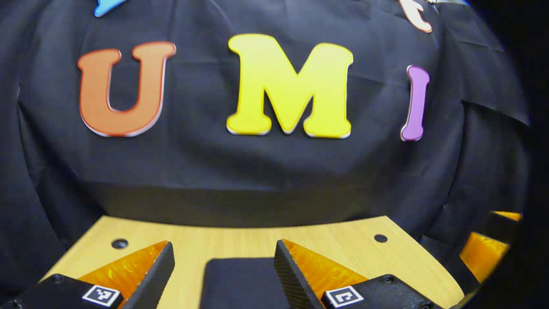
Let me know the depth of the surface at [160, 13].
388 millimetres
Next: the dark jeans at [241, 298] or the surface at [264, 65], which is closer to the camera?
The dark jeans at [241, 298]
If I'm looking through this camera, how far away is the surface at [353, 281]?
82 millimetres
